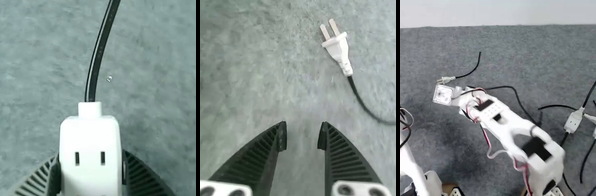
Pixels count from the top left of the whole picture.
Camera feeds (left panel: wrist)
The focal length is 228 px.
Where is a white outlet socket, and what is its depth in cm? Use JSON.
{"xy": [89, 131], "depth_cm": 10.9}
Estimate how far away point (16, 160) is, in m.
0.186
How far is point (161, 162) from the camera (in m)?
0.193
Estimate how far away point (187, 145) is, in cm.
19.9
